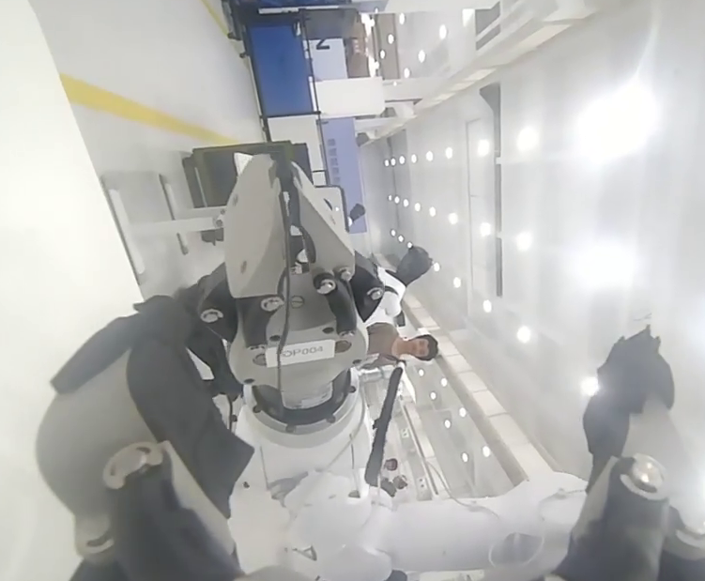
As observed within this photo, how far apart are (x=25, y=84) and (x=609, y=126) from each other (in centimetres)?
584.1

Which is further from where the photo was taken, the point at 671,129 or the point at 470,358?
the point at 470,358

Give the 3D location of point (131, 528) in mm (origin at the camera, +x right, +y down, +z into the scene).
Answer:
(-36, 40, 72)

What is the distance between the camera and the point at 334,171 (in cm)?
630.6

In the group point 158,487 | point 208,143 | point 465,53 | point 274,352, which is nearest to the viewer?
point 158,487

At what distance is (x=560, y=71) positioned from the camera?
5533 millimetres

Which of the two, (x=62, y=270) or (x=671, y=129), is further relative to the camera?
(x=671, y=129)

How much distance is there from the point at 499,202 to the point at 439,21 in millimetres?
2766

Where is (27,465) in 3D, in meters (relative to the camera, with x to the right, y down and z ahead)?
(-0.287, 0.161, 0.409)

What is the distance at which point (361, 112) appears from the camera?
6.40 metres

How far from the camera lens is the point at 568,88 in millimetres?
5411

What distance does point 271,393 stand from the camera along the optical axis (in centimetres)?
24.5

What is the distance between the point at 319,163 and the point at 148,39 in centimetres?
334.8

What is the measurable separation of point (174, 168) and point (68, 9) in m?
0.97

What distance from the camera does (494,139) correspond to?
6619mm

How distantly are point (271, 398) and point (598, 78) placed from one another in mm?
6278

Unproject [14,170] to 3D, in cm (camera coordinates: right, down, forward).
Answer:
(-33.3, -11.6, 48.8)

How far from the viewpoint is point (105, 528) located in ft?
0.26

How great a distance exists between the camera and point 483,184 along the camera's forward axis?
21.983 ft

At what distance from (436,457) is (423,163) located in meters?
4.64

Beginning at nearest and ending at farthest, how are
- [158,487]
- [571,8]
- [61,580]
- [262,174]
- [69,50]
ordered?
[158,487] → [262,174] → [61,580] → [69,50] → [571,8]

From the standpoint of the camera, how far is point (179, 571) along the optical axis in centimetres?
7.0
